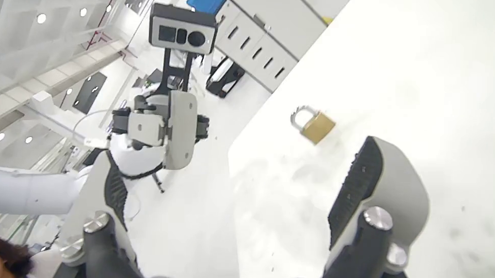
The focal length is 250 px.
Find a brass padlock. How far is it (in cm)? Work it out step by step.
Pixel: (315, 130)
Edges: (302, 134), (320, 111)
Size in the image = √((320 − 302)² + (134 − 111)²) = 29 px
Physical size ≈ 4.1 cm
Distance from the camera = focal length × physical size ÷ size in the image = 250 × 4.1 ÷ 29 = 35.3 cm
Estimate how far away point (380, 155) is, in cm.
8.4
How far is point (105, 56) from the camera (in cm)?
533.0
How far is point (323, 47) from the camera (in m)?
0.49
